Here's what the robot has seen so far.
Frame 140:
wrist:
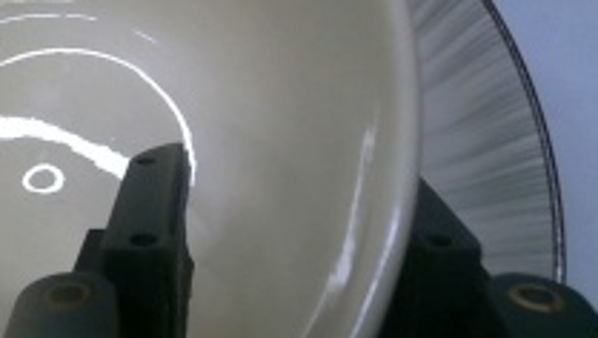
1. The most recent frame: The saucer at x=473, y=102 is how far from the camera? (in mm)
About 121 mm.
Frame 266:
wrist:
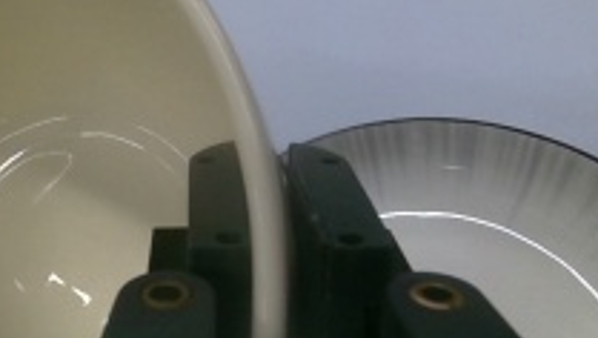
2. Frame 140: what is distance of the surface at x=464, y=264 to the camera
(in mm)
It's roughly 75 mm from the lens.
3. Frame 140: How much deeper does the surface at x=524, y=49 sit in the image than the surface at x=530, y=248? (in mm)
40 mm, approximately.
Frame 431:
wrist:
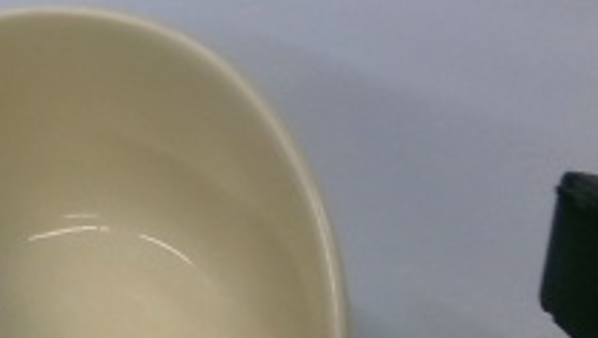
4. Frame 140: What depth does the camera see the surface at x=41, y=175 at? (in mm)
It's about 127 mm away.
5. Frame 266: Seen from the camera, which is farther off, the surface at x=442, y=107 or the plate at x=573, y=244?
The surface at x=442, y=107 lies farther out.
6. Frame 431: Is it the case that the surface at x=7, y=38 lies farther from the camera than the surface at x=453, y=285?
nope
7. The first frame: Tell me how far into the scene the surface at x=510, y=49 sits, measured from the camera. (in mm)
Approximately 116 mm.
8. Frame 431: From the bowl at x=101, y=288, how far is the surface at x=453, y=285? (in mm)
Just about 82 mm.
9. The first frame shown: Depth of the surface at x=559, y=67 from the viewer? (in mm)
Close to 151 mm.
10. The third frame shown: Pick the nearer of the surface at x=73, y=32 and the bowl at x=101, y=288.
It's the surface at x=73, y=32.
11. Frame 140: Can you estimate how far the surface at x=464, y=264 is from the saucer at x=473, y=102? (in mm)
Just about 53 mm.
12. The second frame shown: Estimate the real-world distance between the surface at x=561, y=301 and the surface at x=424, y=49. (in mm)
roughly 133 mm
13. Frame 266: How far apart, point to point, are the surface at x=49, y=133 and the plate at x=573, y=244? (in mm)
Around 175 mm, point to point.
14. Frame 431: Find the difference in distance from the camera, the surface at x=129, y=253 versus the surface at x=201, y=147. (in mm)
Just about 29 mm.
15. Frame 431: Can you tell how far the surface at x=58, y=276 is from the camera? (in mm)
It's roughly 150 mm from the lens.
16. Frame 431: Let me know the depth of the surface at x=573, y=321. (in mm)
It's 95 mm away.
